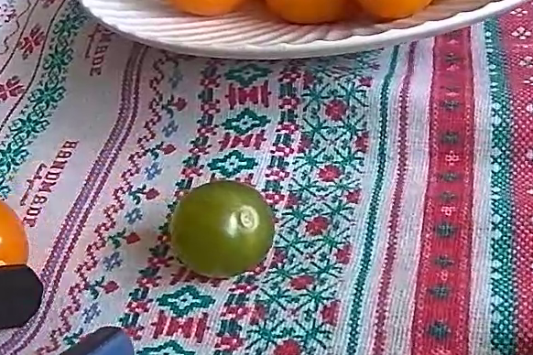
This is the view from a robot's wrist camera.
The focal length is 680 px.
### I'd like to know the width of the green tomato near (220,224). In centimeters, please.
3

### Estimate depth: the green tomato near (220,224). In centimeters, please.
17

